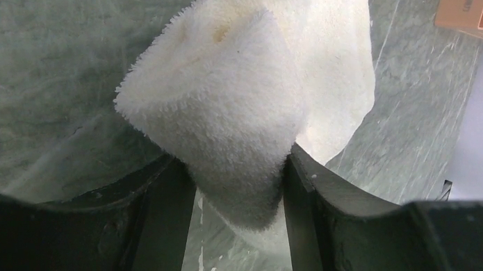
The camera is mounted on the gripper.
| fingertip-to-cream towel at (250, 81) lateral offset | Right 0.6 centimeters. |
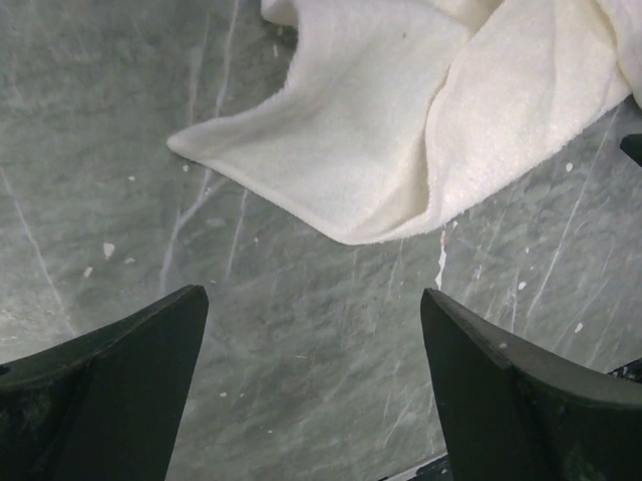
| fingertip-to-towel at (441, 90) lateral offset | Right 6.8 centimeters. |
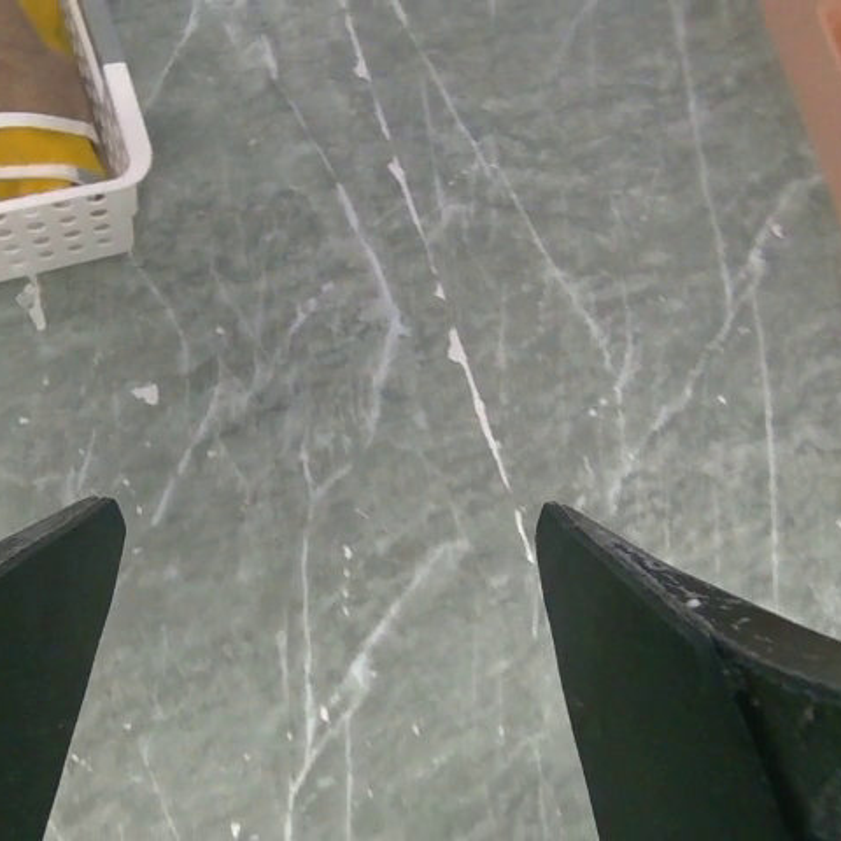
| fingertip-to-towel at (0, 95) lateral offset | Left 16.6 centimeters. |
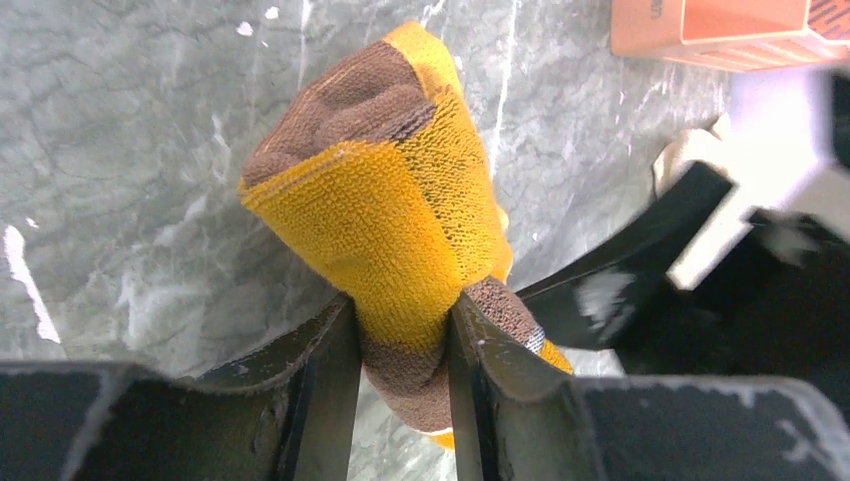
| fingertip-to-peach desk organizer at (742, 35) lateral offset | Right 19.1 centimeters. |
